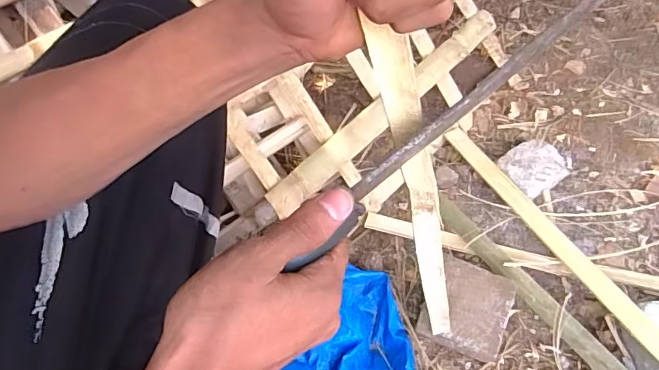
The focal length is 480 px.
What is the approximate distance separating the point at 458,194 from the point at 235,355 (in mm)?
533

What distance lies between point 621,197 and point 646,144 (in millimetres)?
111

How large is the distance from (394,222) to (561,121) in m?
0.335

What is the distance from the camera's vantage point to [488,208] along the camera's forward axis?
2.343 feet

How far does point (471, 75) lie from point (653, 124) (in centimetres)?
29.7

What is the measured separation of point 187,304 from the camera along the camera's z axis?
0.238 m

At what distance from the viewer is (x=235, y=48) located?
0.244m

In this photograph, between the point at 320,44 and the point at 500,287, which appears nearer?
the point at 320,44

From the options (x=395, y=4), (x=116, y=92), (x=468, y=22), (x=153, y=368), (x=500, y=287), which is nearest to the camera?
(x=395, y=4)

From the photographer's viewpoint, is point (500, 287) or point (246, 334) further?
point (500, 287)

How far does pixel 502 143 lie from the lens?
766 mm

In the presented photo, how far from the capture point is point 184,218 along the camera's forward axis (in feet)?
1.390

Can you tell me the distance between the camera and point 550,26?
0.882m

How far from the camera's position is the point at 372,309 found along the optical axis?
61.7cm

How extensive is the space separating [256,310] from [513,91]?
2.285ft

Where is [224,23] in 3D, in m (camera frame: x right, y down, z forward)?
(-0.051, -0.079, 0.236)

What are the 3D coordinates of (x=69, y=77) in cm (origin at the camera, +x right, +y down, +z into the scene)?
(-14.3, -5.9, 26.8)

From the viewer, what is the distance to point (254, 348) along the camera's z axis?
9.42 inches

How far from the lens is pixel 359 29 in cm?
24.1

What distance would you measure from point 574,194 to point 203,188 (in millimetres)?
549

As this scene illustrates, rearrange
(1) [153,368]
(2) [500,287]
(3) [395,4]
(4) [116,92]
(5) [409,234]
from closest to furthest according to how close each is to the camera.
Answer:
(3) [395,4], (1) [153,368], (4) [116,92], (2) [500,287], (5) [409,234]

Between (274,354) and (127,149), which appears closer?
(274,354)

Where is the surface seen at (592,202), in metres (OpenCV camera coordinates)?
(0.385, 0.025, 0.695)
